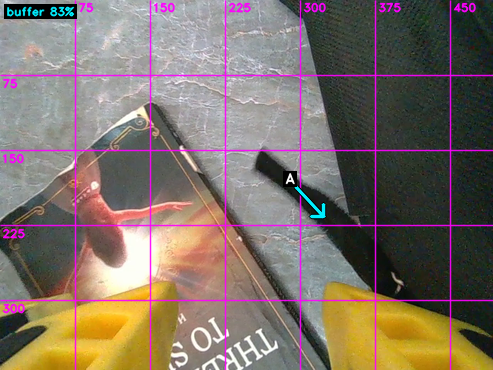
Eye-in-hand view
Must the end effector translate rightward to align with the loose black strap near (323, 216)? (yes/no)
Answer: yes
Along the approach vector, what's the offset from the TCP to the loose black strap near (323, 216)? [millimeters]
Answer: 75 millimeters
